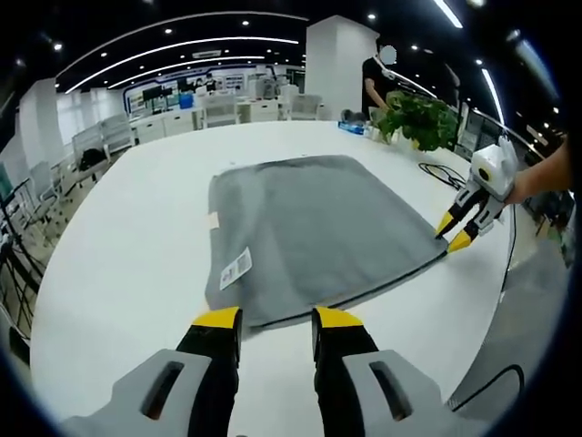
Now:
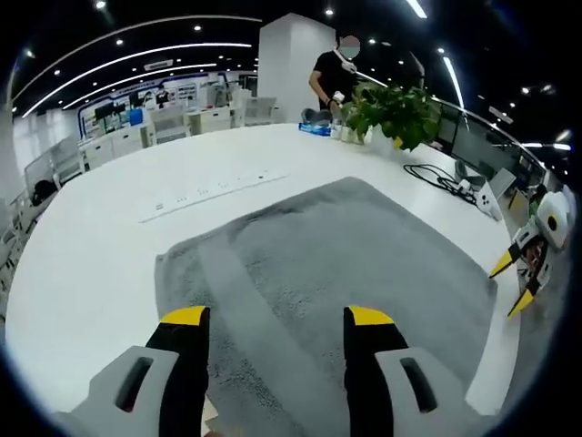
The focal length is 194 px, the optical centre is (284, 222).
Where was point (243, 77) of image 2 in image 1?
[290, 72]
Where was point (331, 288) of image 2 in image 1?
[336, 212]
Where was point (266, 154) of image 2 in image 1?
[309, 142]
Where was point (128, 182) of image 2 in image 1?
[199, 150]
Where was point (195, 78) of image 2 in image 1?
[242, 69]
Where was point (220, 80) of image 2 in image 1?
[268, 73]
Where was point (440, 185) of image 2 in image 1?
[449, 182]
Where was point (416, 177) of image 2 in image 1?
[428, 174]
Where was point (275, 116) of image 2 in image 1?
[320, 114]
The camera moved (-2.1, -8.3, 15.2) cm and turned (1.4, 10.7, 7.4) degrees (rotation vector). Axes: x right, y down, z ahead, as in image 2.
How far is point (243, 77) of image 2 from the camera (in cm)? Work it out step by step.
Match in image 1: (290, 72)
Lens distortion: too large to triangulate
Estimated depth ~ 468.0 cm
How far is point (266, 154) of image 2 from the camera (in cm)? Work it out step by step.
Match in image 1: (309, 142)
Lens distortion: small
With the camera's turn undone = (309, 142) rotated by (-1.4, -10.7, -7.4) degrees = (263, 147)
Shift in y = 147 - 154 = -7 px, too small to triangulate
Estimated depth ~ 51.4 cm
